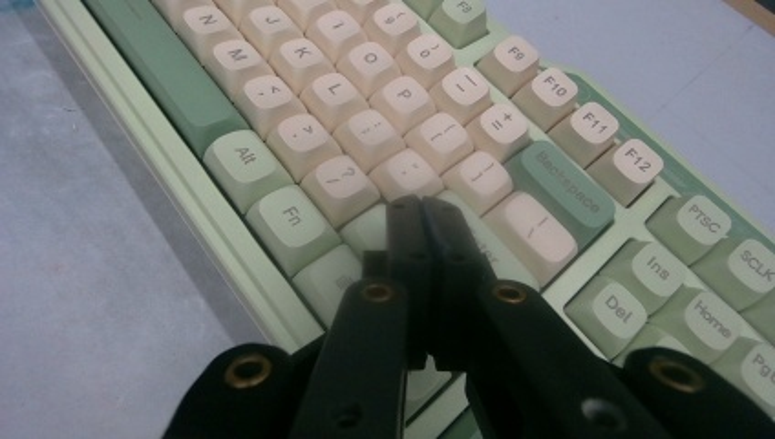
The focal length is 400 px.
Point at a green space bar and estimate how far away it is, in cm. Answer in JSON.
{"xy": [187, 94], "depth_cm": 12.0}
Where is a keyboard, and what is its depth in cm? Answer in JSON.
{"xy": [306, 108], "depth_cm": 12.8}
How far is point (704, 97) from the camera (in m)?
0.225
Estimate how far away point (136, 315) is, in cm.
11.5
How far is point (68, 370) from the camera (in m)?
0.105
